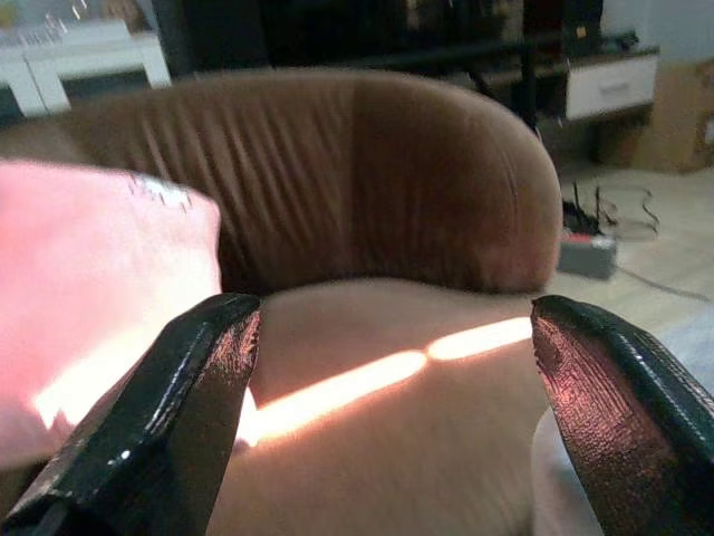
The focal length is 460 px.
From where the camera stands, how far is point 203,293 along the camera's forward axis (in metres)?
0.475

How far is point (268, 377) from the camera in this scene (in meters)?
0.503

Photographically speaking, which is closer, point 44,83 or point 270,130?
point 270,130

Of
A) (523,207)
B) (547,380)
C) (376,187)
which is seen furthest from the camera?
(376,187)

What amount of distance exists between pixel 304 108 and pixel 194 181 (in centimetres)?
21.9

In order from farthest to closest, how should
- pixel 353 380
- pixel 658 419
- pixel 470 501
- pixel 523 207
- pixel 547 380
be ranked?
pixel 523 207 > pixel 353 380 > pixel 470 501 > pixel 547 380 > pixel 658 419

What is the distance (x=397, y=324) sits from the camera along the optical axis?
58.4 centimetres

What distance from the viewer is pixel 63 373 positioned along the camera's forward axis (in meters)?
0.346

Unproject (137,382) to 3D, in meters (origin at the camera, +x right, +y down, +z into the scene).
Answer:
(-0.032, 0.016, 0.065)

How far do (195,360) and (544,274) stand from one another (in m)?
0.657

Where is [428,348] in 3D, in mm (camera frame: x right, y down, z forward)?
(79, 89, 518)

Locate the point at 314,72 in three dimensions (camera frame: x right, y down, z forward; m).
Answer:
(-0.081, -0.358, 0.819)

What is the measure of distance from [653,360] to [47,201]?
0.575 m

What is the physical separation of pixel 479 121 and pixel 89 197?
0.513 metres

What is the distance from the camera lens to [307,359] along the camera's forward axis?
1.731ft

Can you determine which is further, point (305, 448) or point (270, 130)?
point (270, 130)

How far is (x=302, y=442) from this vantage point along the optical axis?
0.409 meters

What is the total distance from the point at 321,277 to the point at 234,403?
70.0cm

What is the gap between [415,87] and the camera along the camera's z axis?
73.6 cm

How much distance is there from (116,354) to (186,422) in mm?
353

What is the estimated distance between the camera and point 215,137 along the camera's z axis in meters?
0.738

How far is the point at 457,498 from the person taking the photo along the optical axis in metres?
0.365

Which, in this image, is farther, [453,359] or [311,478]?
[453,359]
